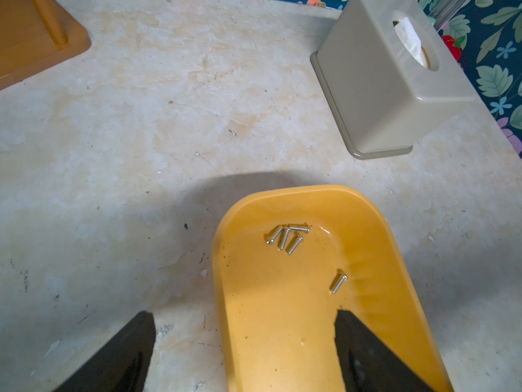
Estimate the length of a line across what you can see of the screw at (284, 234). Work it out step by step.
True span ≈ 2.4 cm
Edges: (280, 249), (287, 227)
Span in pixels = √((287 − 280)² + (249 − 227)²) = 23 px
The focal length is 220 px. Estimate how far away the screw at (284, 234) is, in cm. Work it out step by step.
Distance = focal length × true span / span in pixels = 220 × 2.4 / 23 = 23.0 cm
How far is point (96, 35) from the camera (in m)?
0.277
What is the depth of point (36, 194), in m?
0.198
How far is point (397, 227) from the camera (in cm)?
28.6
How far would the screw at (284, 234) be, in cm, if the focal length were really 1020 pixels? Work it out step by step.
Distance = focal length × true span / span in pixels = 1020 × 2.4 / 23 = 106.4 cm
